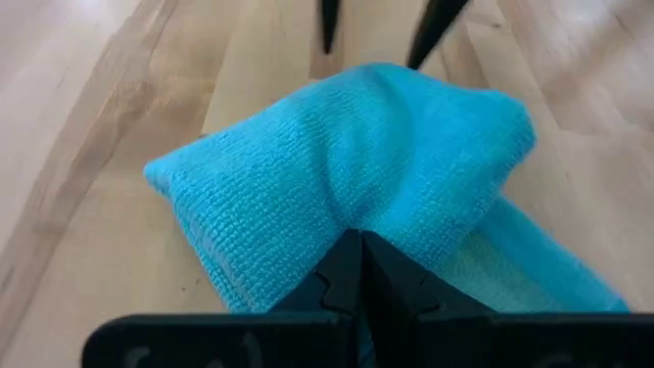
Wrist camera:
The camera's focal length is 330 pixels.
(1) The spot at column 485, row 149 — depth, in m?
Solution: 0.106 metres.
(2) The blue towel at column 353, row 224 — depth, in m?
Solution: 0.106 metres.
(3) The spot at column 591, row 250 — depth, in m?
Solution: 0.128 metres.
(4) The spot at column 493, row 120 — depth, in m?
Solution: 0.110 metres.
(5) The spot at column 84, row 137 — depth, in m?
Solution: 0.131 metres.
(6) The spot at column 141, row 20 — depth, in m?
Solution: 0.172 metres.
